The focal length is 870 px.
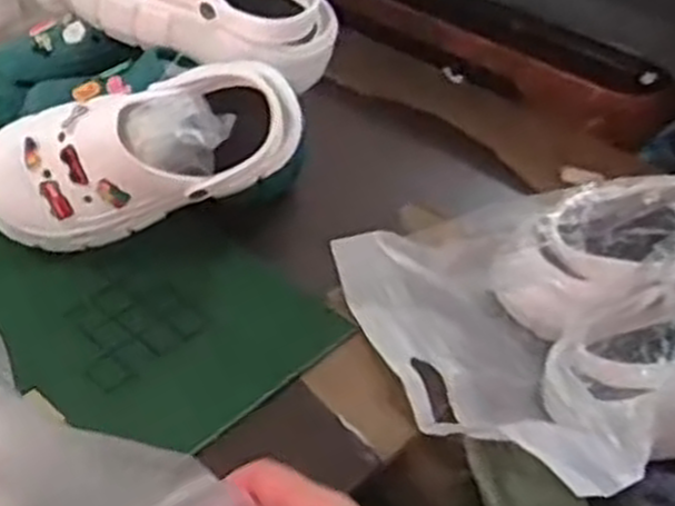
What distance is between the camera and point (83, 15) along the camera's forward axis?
83.1cm

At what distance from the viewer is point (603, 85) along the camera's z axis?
101.5 cm

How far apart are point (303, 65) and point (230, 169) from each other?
137 mm

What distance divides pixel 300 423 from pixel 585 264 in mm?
240

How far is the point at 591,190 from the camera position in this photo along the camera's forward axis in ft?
2.54

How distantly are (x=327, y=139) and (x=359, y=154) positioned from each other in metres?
0.04

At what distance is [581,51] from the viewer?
1.01 metres

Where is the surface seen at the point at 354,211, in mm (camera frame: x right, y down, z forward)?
(11, -47, 1076)

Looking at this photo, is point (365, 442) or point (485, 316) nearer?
point (365, 442)

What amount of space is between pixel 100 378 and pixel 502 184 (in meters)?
0.46

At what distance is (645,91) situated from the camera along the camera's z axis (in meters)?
1.00

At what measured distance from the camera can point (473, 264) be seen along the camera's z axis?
32.30 inches

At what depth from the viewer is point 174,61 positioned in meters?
0.77

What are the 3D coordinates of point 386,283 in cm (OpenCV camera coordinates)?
(3.5, 2.7, 78.5)

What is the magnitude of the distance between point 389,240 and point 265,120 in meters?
0.16

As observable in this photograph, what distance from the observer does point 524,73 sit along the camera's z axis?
1061 mm

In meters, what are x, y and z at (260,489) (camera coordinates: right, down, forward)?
(-0.044, 0.134, 0.492)

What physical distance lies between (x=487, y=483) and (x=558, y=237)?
194 millimetres

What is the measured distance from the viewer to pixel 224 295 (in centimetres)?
75.6
